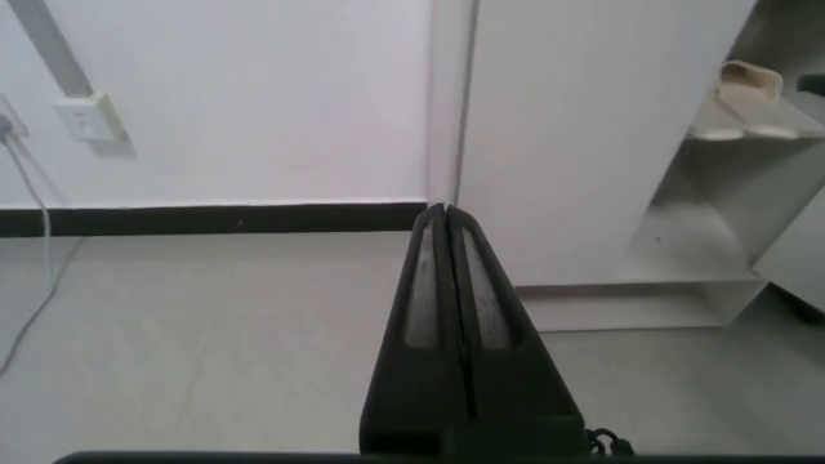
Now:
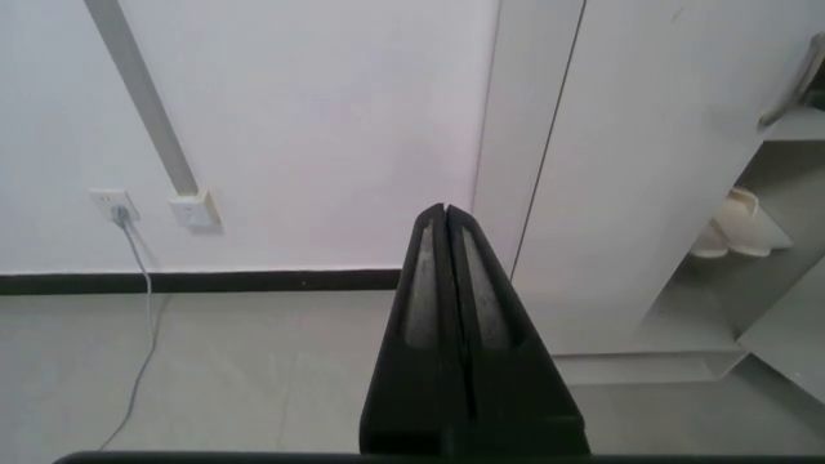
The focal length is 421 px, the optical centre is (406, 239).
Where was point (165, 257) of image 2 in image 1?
[68, 186]
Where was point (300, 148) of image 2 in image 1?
[209, 32]
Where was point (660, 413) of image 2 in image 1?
[660, 364]
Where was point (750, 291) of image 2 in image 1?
[768, 201]
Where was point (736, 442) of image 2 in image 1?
[756, 398]
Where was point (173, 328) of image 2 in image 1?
[76, 271]
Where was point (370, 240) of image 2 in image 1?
[308, 163]
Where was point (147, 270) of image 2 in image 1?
[47, 204]
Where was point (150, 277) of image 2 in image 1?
[49, 215]
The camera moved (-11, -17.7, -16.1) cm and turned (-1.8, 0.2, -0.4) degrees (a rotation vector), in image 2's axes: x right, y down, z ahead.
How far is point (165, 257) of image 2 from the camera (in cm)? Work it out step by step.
Same point in image 1: (68, 186)
Lens distortion: small
Without the rotation = (68, 186) rotated by (1.8, -0.2, 0.4) degrees = (64, 170)
Parallax in x = 64 - 165 = -101 px
Pixels from centre = 64 - 406 = -342 px
Depth = (focal length * move right - pixels from centre * move ahead) / parallax = (421 * (-11) - (-342) * (-16.1)) / (-101) = (-4631 - 5506.2) / (-101) = -10137.2 / (-101) = 100.4 cm
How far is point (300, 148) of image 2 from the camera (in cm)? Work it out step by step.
Same point in image 1: (209, 32)
Lens distortion: small
Without the rotation = (209, 32) rotated by (1.8, -0.2, 0.4) degrees = (206, 14)
Parallax in y = 14 - 148 = -134 px
Pixels from centre = 14 - 239 = -225 px
Depth = (focal length * move down - pixels from centre * move ahead) / parallax = (421 * (-17.7) - (-225) * (-16.1)) / (-134) = (-7451.7 - 3622.5) / (-134) = -11074.2 / (-134) = 82.6 cm
